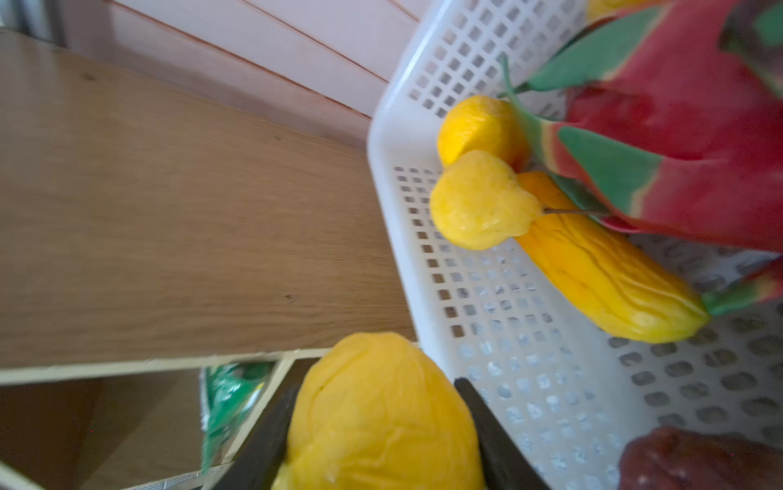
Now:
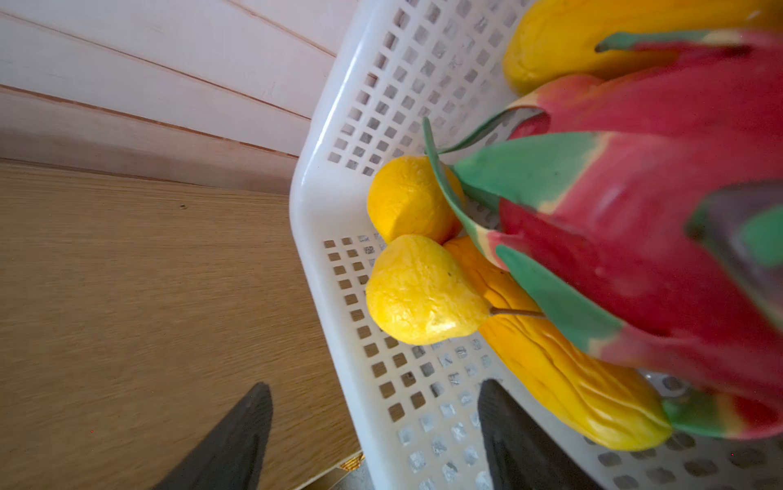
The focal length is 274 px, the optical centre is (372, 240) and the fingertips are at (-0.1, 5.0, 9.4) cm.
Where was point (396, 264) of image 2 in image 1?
[462, 166]
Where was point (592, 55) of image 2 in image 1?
out of view
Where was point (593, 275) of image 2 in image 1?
[643, 127]
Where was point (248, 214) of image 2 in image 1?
[326, 154]
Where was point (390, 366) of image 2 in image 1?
[447, 278]
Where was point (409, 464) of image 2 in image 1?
[460, 352]
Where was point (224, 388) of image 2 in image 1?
[301, 266]
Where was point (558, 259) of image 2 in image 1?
[614, 126]
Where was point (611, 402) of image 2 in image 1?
[650, 291]
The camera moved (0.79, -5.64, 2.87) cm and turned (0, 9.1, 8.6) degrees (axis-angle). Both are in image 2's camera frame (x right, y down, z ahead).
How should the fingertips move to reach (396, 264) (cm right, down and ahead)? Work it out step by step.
Same point in image 1: (462, 166)
Lens distortion: small
Corrected for the turn = (462, 166) rotated by (0, -9.1, -8.6) degrees = (404, 160)
Parallax in y = 160 − 264 = -104 px
Pixels from centre = 160 − 240 = -80 px
Depth = (focal length × move down − pixels from centre × move ahead) / parallax = (274 × (-5.64) − (-80) × 2.87) / (-104) = (-1545.36 − (-229.6)) / (-104) = -1315.76 / (-104) = 12.7 cm
Right of the camera = (x − centre x) × depth / focal length = (396 − 372) × 12.7 / 274 = 1.1 cm
Down from the camera = (y − centre y) × depth / focal length = (264 − 240) × 12.7 / 274 = 1.1 cm
From the fingertips = (right, down, depth) − fingertips = (1.1, 1.1, 12.7) − (-0.1, 5.0, 9.4) = (1.2, -3.9, 3.3) cm
If I closed now, would that point be between the fingertips? no
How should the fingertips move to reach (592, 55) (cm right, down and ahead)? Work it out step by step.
Same point in image 1: out of view, so can't triangulate
Depth ≈ 10.3 cm
Right of the camera ≈ 8.3 cm
Down from the camera ≈ -6.5 cm
From the fingertips = (right, down, depth) − fingertips = (8.3, -6.5, 10.3) − (-0.1, 5.0, 9.4) = (8.4, -11.5, 0.9) cm
If I closed now, would that point be between the fingertips? no
